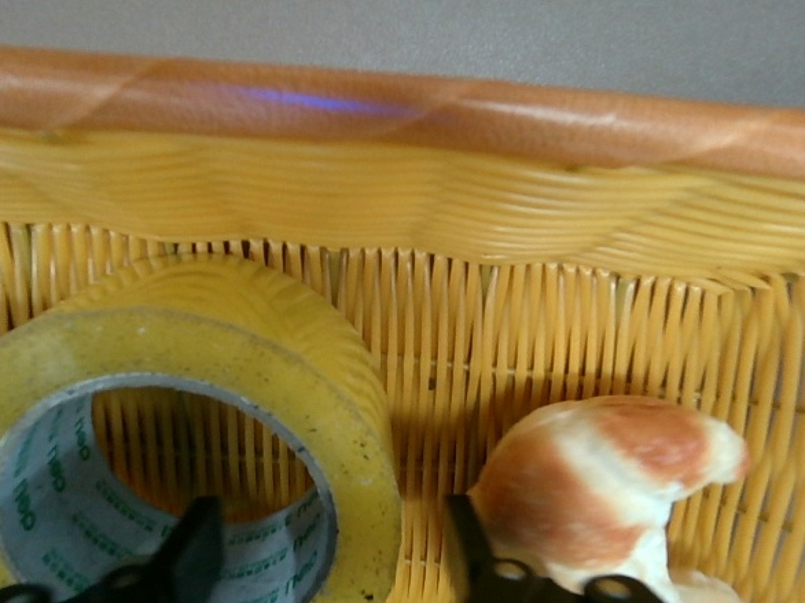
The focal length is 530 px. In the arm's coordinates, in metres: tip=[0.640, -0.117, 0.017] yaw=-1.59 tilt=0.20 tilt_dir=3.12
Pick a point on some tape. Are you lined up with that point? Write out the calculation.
Tape: pixel (28, 503)
Where the gripper would land: (333, 514)
Offset right in the image ≈ -0.077 m
Offset up in the image ≈ 0.021 m
Image right, in the arm's axes = (cos(yaw), sin(yaw)) = (cos(-1.59), sin(-1.59)) = (-0.019, -1.000)
Image up, in the arm's axes = (-sin(yaw), cos(yaw)) = (1.000, -0.019)
Move = offset right × image right + offset up × image up = -0.077 × (-0.019, -1.000) + 0.021 × (1.000, -0.019) = (0.022, 0.077) m
Target = tip + move = (0.640, -0.117) + (0.022, 0.077) = (0.662, -0.040) m
Length of the move = √(0.022² + 0.077²) = 0.080 m
Lined up (within 0.02 m)? 0.080 ≥ 0.02, so no
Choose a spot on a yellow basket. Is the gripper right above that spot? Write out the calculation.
Yellow basket: pixel (528, 246)
Where the gripper would land: (333, 514)
Offset right in the image ≈ 0.050 m
Offset up in the image ≈ 0.084 m
Image right, in the arm's axes = (cos(yaw), sin(yaw)) = (cos(-1.59), sin(-1.59)) = (-0.019, -1.000)
Image up, in the arm's axes = (-sin(yaw), cos(yaw)) = (1.000, -0.019)
Move = offset right × image right + offset up × image up = 0.050 × (-0.019, -1.000) + 0.084 × (1.000, -0.019) = (0.083, -0.052) m
Target = tip + move = (0.640, -0.117) + (0.083, -0.052) = (0.723, -0.169) m
Length of the move = √(0.083² + (-0.052)²) = 0.098 m
Lined up (within 0.02 m)? 0.098 ≥ 0.02, so no
